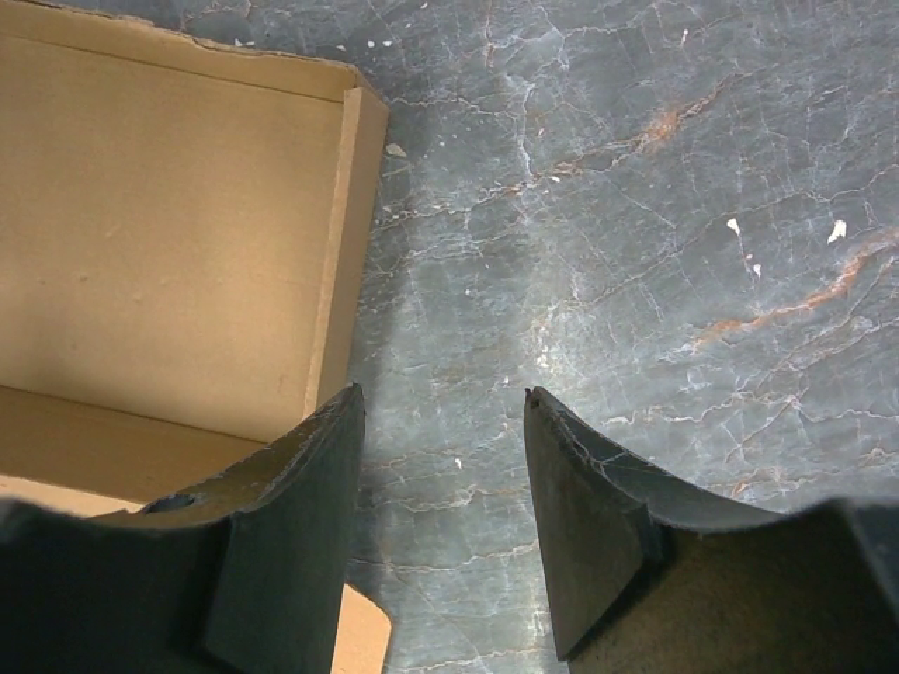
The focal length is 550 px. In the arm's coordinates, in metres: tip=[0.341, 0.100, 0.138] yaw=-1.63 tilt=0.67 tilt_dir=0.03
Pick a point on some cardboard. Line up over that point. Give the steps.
Cardboard: pixel (188, 181)
Where the gripper would land: (462, 317)
Gap right in the image ≈ -0.131 m
Gap up in the image ≈ 0.065 m
Image right, in the arm's axes = (cos(yaw), sin(yaw)) = (cos(-1.63), sin(-1.63)) = (-0.059, -0.998)
Image up, in the arm's axes = (-sin(yaw), cos(yaw)) = (0.998, -0.059)
Move = gap right × image right + gap up × image up = -0.131 × (-0.059, -0.998) + 0.065 × (0.998, -0.059) = (0.073, 0.127) m
Goal = tip + move = (0.341, 0.100) + (0.073, 0.127) = (0.414, 0.227) m
Length of the move = √(0.073² + 0.127²) = 0.146 m
Lined up before moving (within 0.02 m)? 0.146 ≥ 0.02, so no
